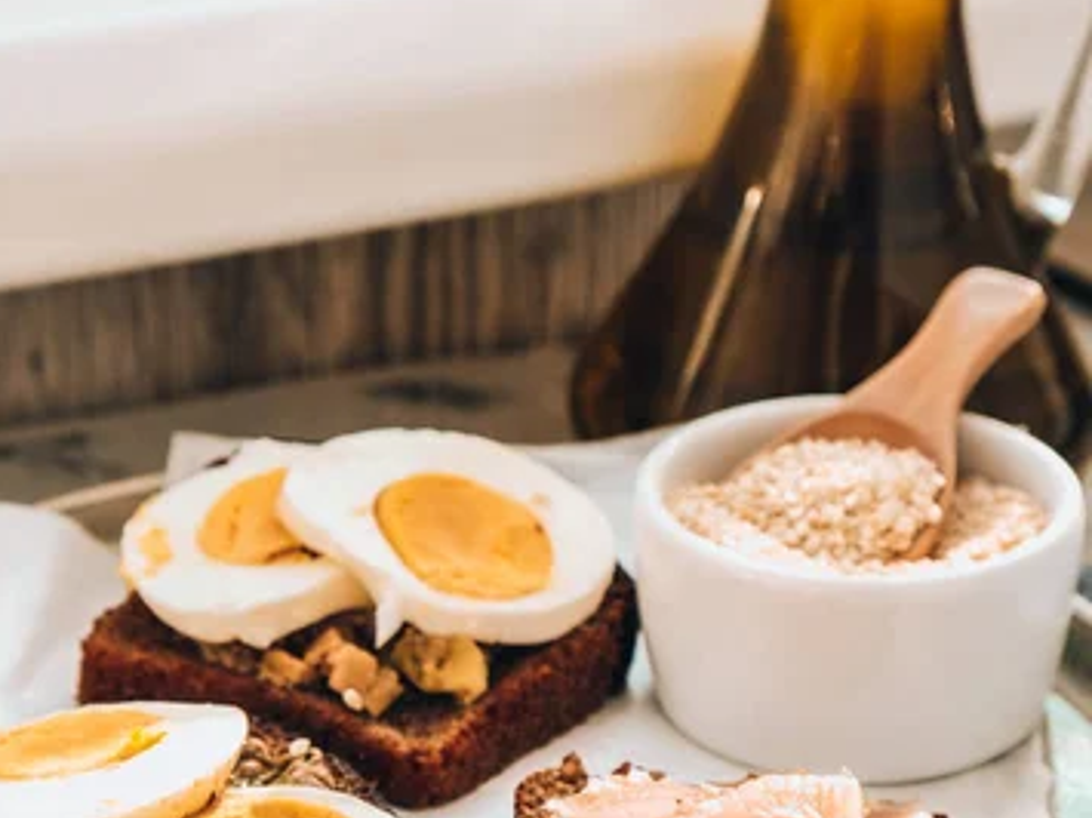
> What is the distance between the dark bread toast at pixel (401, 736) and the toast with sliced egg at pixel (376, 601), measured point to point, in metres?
About 0.023 m apart.
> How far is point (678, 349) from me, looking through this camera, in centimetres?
Point (678, 349) sits about 66.1 cm away.
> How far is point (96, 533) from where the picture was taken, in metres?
Its depth is about 0.642 m.
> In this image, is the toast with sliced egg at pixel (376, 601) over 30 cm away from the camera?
Yes
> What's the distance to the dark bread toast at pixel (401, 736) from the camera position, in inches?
22.5 in.
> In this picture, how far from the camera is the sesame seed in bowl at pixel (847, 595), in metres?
Around 0.568 m.
